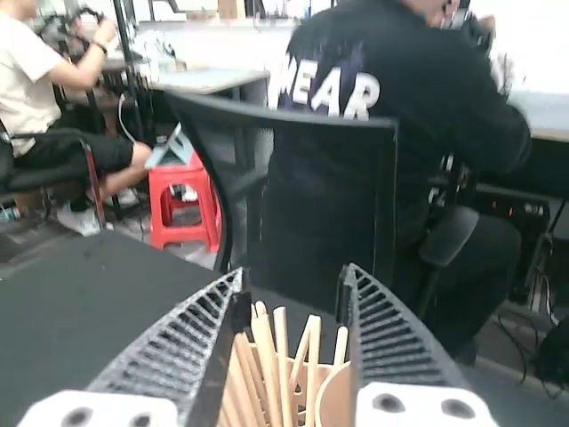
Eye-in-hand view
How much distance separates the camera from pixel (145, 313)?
0.483 metres
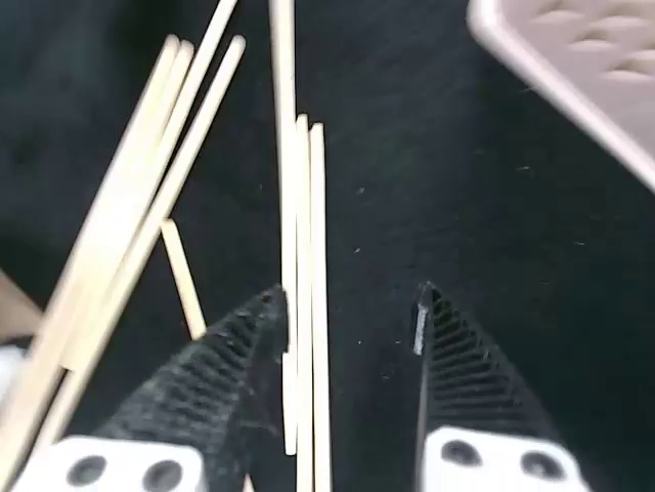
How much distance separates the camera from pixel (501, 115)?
0.188 metres
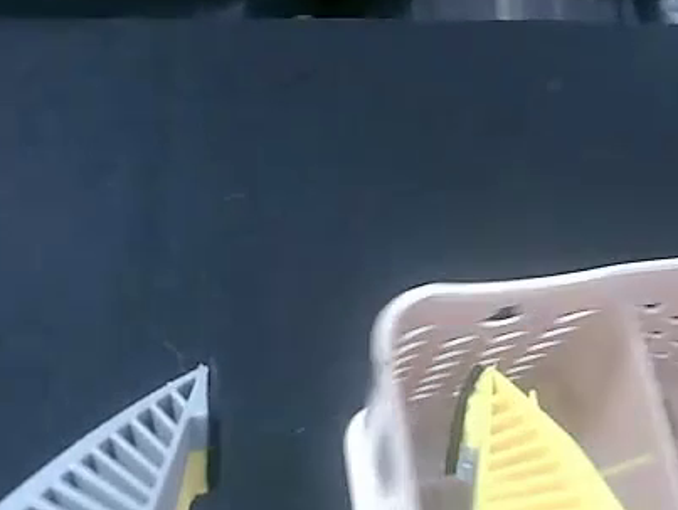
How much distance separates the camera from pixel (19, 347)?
0.338 metres
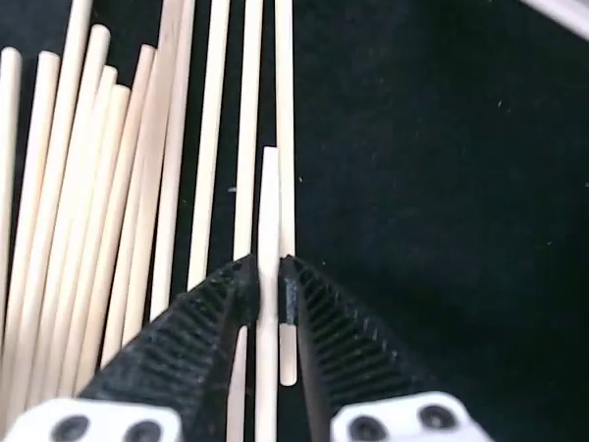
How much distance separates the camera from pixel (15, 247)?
0.157 metres
